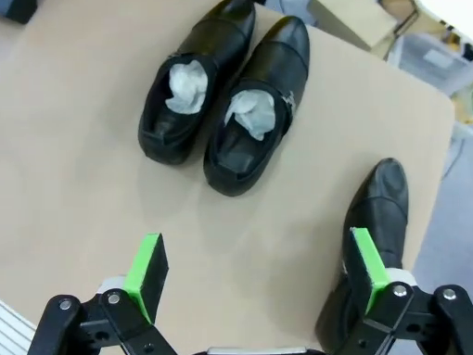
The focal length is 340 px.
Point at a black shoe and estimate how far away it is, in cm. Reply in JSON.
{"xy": [217, 42], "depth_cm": 41.2}
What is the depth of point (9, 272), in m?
0.382
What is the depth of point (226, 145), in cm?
41.2
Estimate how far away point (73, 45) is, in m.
0.465
